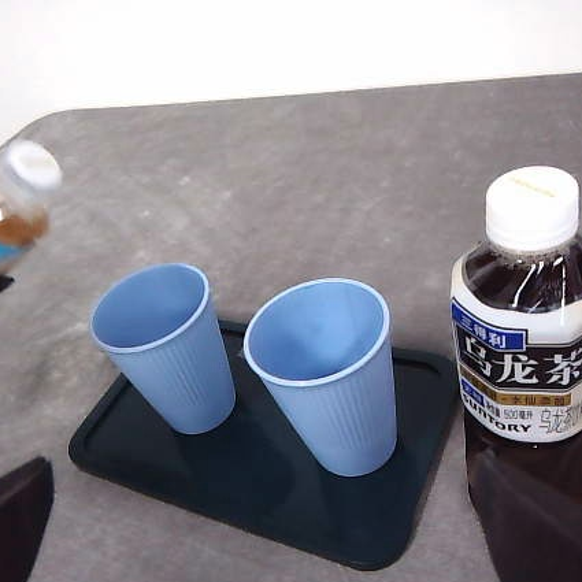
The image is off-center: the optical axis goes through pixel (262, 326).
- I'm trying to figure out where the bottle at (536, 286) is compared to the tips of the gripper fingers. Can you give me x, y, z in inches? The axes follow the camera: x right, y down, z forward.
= 3.8, -1.7, 3.9
